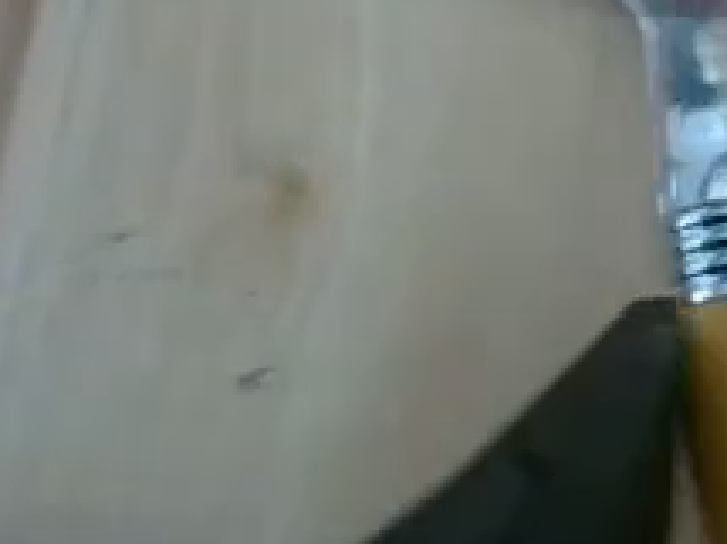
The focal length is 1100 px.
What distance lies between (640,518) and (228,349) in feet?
0.165

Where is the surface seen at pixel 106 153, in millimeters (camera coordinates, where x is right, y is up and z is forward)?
(-25, 12, 120)

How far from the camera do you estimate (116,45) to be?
0.121 meters

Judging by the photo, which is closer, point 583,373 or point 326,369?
point 583,373

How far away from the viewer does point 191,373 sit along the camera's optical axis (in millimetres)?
113

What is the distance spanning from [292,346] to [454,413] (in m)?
0.017

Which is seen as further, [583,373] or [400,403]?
[400,403]

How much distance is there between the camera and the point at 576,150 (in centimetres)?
10.0

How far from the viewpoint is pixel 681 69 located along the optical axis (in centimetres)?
9.3

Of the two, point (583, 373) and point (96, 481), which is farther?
point (96, 481)

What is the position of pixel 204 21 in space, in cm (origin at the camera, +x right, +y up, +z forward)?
(-1.6, 2.6, 11.8)

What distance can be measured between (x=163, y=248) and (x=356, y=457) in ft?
0.094

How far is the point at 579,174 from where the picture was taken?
0.100 meters

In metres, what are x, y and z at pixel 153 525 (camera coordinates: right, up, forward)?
(-0.018, -0.023, 0.113)

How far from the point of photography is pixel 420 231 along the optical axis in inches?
4.20

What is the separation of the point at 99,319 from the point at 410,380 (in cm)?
3.2

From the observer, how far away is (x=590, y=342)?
100mm

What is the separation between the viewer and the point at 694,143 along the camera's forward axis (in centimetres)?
9.1

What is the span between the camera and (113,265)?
0.386ft

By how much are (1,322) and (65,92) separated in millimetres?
24
